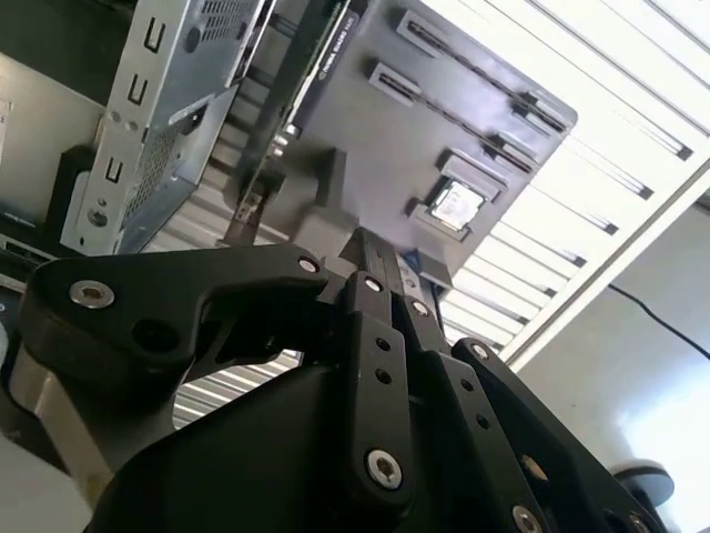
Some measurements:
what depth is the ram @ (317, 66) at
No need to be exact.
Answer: 25 cm
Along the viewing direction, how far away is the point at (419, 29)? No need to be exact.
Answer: 28 cm
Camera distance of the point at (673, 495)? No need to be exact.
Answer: 177 cm
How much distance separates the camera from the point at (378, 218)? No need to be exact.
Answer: 38 cm
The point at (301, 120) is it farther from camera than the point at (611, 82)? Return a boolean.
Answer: false
